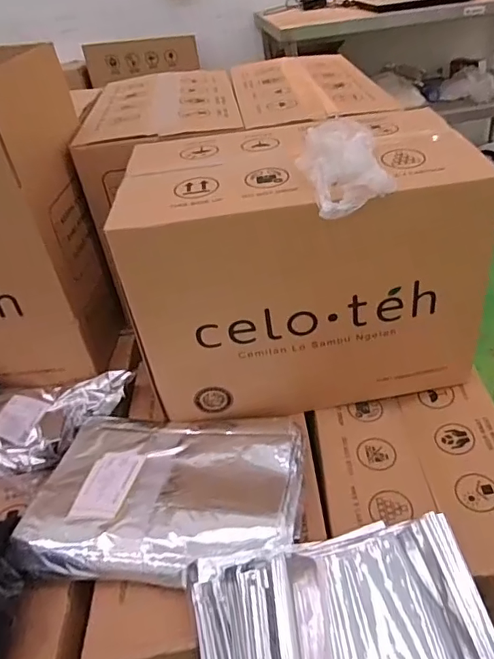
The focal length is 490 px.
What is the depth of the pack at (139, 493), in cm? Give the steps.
Edge pixels: (13, 533), (300, 535)
Actual size ≈ 35.6 cm
Size in pixels = √((300 - 13)² + (535 - 533)²) = 287 px
Distance from the camera = focal length × actual size / size in pixels = 490 × 35.6 / 287 = 60.8 cm
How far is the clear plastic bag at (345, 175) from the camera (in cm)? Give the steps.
Edge pixels: (321, 123), (361, 208)
Actual size ≈ 10.4 cm
Size in pixels = √((361 - 321)² + (208 - 123)²) = 94 px
Distance from the camera = focal length × actual size / size in pixels = 490 × 10.4 / 94 = 54.2 cm
